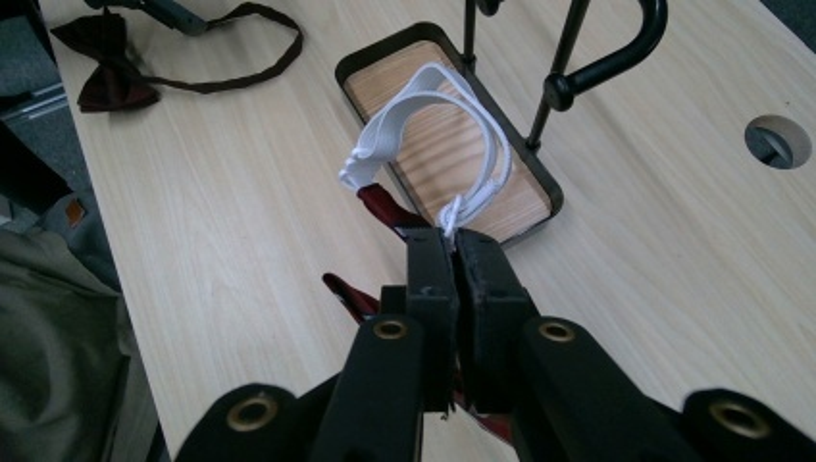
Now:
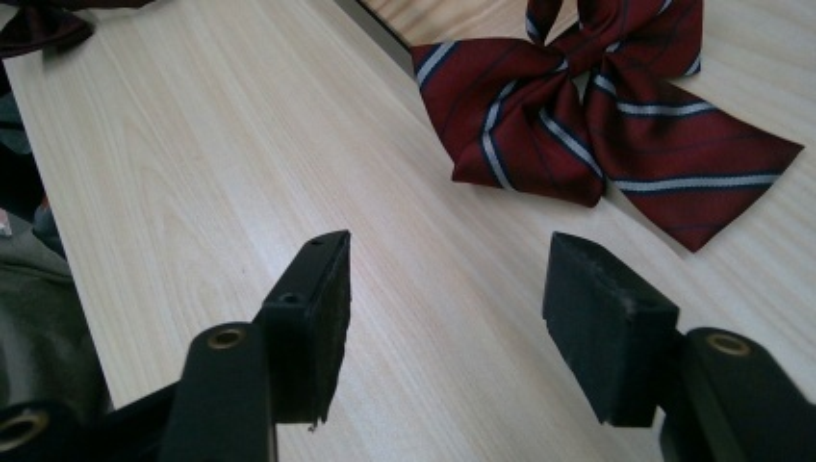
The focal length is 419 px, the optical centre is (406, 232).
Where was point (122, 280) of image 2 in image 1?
[172, 324]
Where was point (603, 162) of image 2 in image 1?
hidden
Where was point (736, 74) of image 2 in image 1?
[613, 272]
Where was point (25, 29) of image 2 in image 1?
[104, 90]
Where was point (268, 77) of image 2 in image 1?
[308, 187]
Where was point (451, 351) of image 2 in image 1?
hidden
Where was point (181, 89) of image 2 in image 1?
[235, 175]
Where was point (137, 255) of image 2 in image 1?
[187, 306]
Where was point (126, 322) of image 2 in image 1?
[173, 358]
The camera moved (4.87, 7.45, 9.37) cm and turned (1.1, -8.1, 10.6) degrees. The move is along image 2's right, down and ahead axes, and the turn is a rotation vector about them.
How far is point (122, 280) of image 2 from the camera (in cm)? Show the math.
Match in image 1: (172, 324)
Lens distortion: small
Corrected for the turn = (172, 324) rotated by (-1.1, 8.1, -10.6) degrees = (263, 360)
Disparity in x = 263 − 122 = 141 px
Pixels from centre = 263 − 406 = -143 px
Depth = (focal length × move right − pixels from centre × move ahead) / disparity = (419 × 4.87 − (-143) × 9.37) / 141 = (2040.53 − (-1339.91)) / 141 = 3380.44 / 141 = 24.0 cm
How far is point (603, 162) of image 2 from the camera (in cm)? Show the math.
Match in image 1: hidden, so can't triangulate
Depth ≈ 17.9 cm
